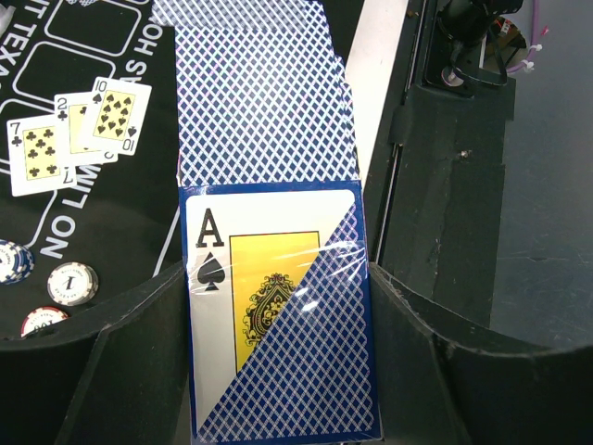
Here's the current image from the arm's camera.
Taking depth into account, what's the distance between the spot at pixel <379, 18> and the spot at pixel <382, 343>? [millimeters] 514 mm
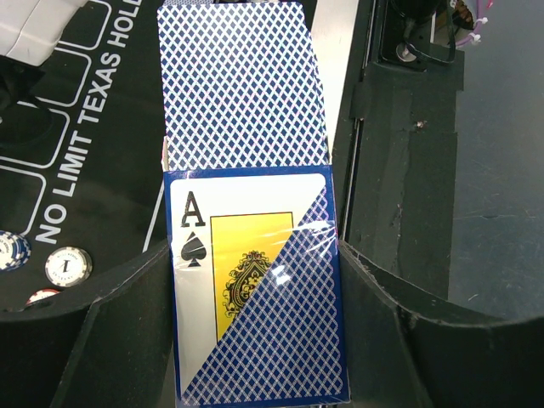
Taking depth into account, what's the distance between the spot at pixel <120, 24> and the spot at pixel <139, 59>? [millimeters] 56 mm
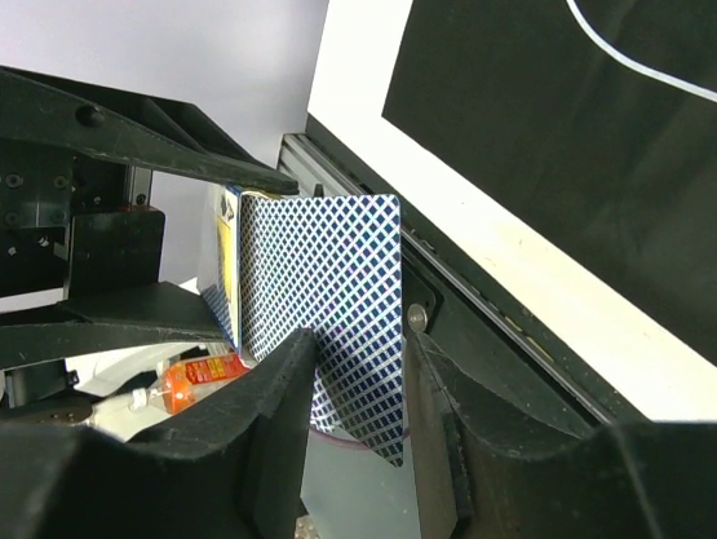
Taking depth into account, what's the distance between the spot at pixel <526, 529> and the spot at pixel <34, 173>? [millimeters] 220 mm
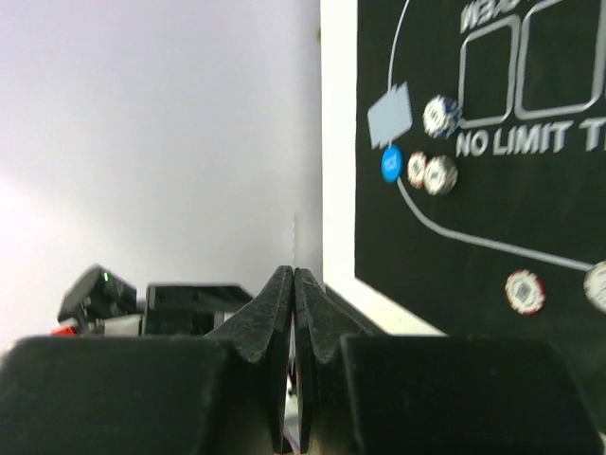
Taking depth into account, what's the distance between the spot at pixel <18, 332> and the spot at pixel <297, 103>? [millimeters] 744 mm
